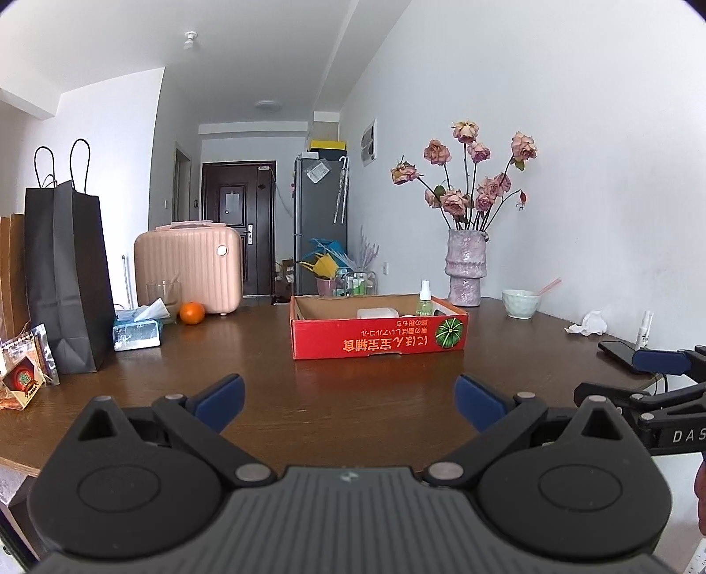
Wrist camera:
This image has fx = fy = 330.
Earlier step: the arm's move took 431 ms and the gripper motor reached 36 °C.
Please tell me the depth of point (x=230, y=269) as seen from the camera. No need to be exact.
I'd estimate 0.8 metres.

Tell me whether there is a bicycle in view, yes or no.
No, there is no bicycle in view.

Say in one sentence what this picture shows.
A robot gripper with black jaws and blue pads faces a brown table holding a red box, a vase of flowers, bags and other household items.

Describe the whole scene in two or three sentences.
A long brown table stands in a white-walled room, with a red open-topped box near the middle and a vase of pink flowers to the right. Dark paper bags, a packet of tissues and an orange fruit are on the left, near a pink suitcase. A dark door and a tall grey appliance are in the background, while a black gripper fills the bottom of the view.

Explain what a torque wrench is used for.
A torque wrench is used to tighten bolts or nuts to a specific torque.

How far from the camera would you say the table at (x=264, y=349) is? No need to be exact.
It's about 0.6 metres away.

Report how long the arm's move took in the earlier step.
The arm's move took 431 ms.

